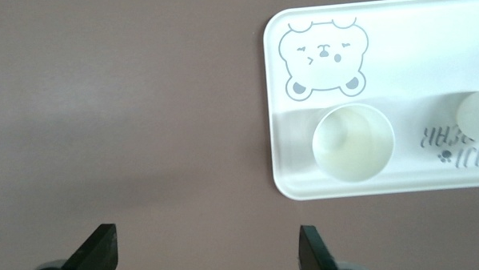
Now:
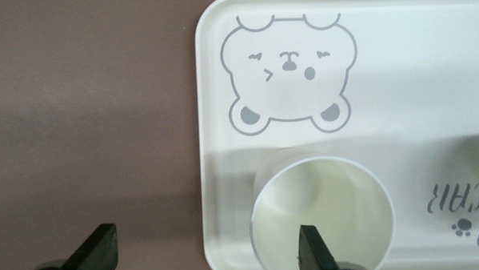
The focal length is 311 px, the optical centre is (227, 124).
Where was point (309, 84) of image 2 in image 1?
[337, 65]
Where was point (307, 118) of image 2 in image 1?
[337, 87]
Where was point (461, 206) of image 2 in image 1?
[444, 142]
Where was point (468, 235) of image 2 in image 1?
[449, 161]
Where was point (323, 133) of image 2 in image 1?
[348, 97]
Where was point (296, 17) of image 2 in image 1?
[327, 21]
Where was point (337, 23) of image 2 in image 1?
[354, 24]
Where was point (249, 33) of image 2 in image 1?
[297, 33]
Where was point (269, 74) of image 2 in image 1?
[311, 60]
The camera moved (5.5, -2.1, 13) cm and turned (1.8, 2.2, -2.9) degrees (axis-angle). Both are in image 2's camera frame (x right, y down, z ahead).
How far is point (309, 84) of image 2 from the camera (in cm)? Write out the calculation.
Same point in image 1: (337, 65)
Lens distortion: small
With the camera's turn undone = (337, 65) rotated by (-1.8, -2.2, 2.9) degrees = (326, 81)
Shift in x = 326 - 309 = 17 px
Pixels from centre = 326 - 227 = 99 px
Depth = (focal length * move right - pixels from centre * move ahead) / shift = (311 * 5.5 - 99 * 13) / 17 = (1710.5 - 1287) / 17 = 423.5 / 17 = 24.9 cm
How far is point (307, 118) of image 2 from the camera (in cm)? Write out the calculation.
Same point in image 1: (337, 87)
Lens distortion: small
With the camera's turn undone = (337, 87) rotated by (-1.8, -2.2, 2.9) degrees = (325, 102)
Shift in x = 325 - 307 = 18 px
Pixels from centre = 325 - 227 = 98 px
Depth = (focal length * move right - pixels from centre * move ahead) / shift = (311 * 5.5 - 98 * 13) / 18 = (1710.5 - 1274) / 18 = 436.5 / 18 = 24.2 cm
